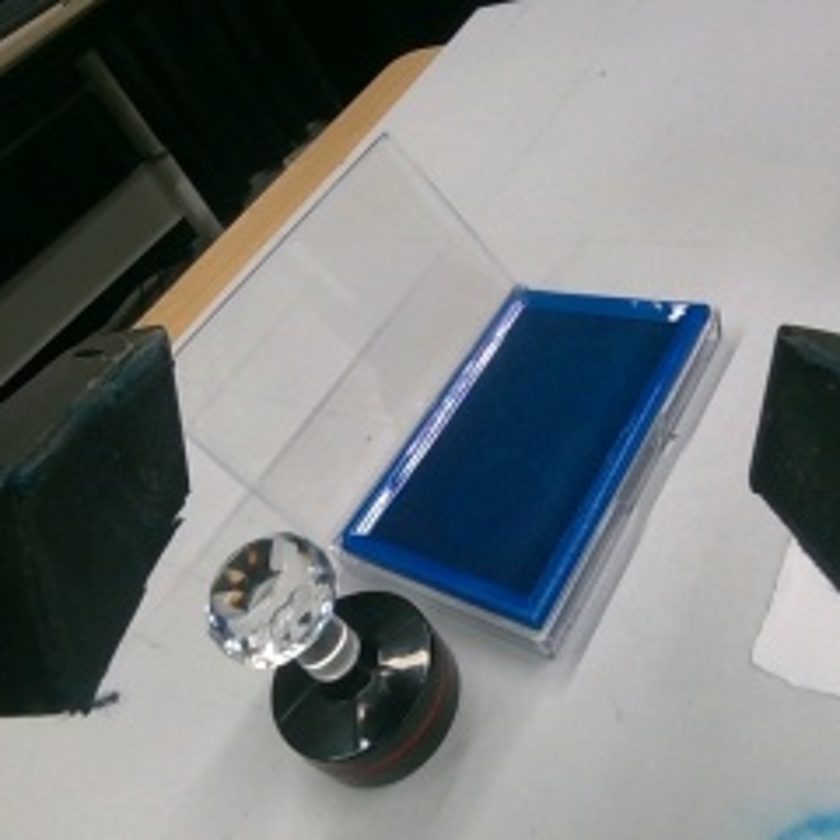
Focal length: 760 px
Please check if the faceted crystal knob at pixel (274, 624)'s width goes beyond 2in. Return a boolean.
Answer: false
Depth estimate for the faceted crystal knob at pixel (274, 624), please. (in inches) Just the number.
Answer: 7.2
